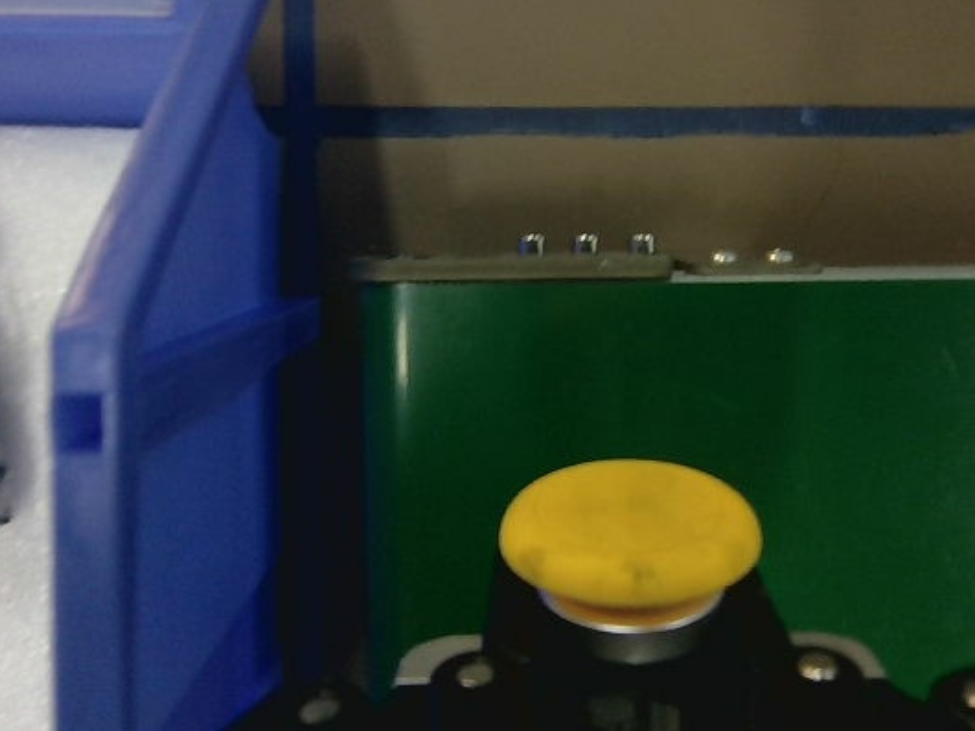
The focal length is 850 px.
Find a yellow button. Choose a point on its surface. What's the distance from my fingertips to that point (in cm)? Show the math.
Where the fingertips would meet: at (619, 598), depth: about 16.0 cm
Yellow button: at (604, 533), depth: about 13.5 cm
Ahead = object depth - fingertip depth = 13.5 - 16.0 = -2.5 cm
Right of the fingertips: about -0.4 cm
Down from the fingertips: about -1.9 cm
Distance = sqrt(ahead^2 + right^2 + down^2) = sqrt((-2.5)^2 + (-0.4)^2 + (-1.9)^2) = 3.2 cm
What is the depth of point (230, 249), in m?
0.220
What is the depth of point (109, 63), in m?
0.223
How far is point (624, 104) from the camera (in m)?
0.274
